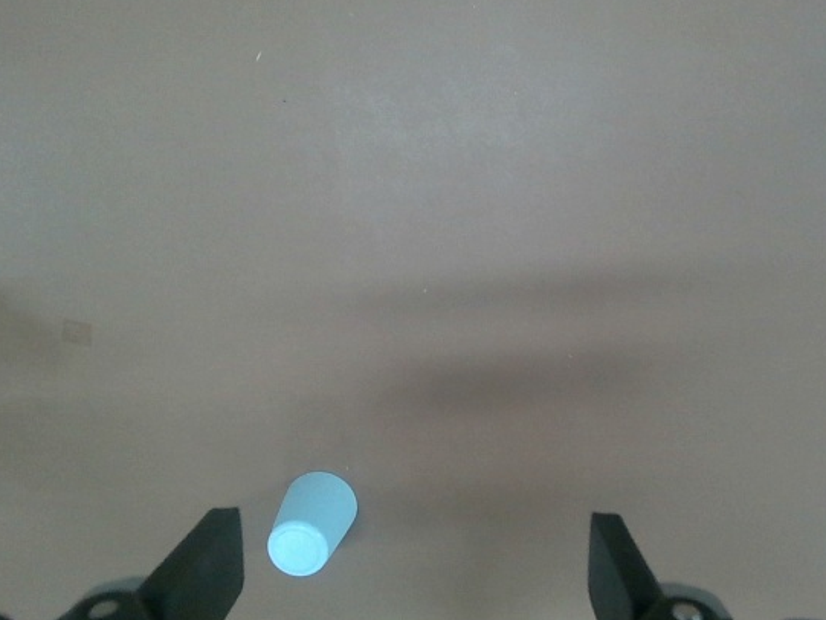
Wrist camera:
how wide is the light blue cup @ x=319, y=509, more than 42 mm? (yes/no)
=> Yes
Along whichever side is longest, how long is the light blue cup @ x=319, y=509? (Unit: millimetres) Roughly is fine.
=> 103 mm
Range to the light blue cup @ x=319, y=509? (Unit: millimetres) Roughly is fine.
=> 556 mm
